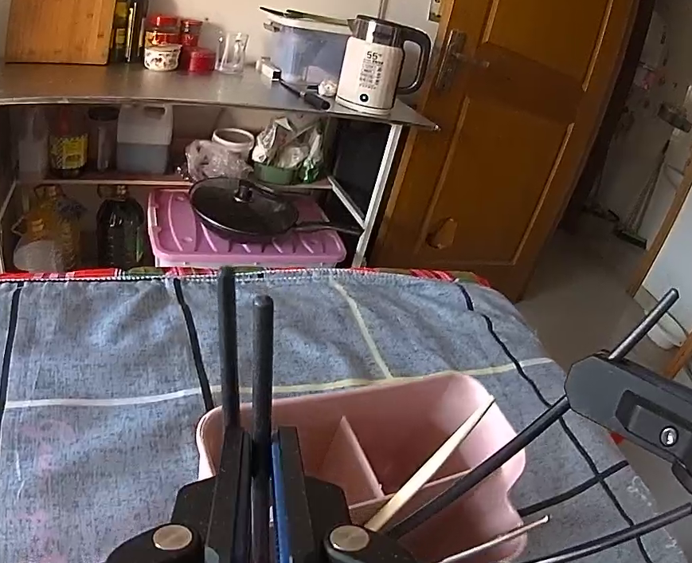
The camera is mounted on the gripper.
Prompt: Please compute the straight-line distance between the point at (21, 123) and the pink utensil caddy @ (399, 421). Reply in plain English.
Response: The real-world distance between the point at (21, 123) and the pink utensil caddy @ (399, 421) is approximately 132.5 cm.

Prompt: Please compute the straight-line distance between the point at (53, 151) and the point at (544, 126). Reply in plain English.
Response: The real-world distance between the point at (53, 151) and the point at (544, 126) is approximately 154.9 cm.

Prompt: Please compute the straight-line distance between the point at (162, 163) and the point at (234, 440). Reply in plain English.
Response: The real-world distance between the point at (162, 163) and the point at (234, 440) is approximately 137.6 cm.

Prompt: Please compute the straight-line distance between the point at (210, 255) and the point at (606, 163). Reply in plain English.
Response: The real-world distance between the point at (210, 255) and the point at (606, 163) is approximately 295.6 cm.

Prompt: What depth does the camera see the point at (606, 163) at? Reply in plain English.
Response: The point at (606, 163) lies at roughly 303.3 cm from the camera.

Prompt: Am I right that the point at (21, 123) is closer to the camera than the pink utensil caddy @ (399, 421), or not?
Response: No

